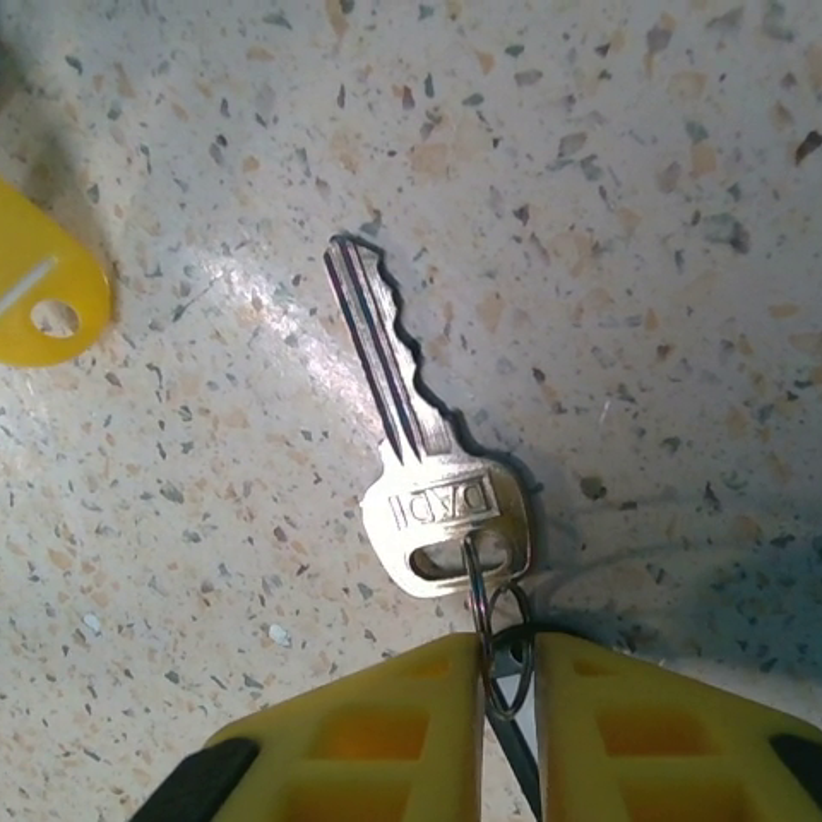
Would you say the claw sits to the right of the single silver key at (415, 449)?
yes
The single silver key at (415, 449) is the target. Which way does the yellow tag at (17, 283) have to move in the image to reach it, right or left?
right
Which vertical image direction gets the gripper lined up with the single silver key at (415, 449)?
up
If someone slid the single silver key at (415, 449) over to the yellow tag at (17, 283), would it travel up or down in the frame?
up
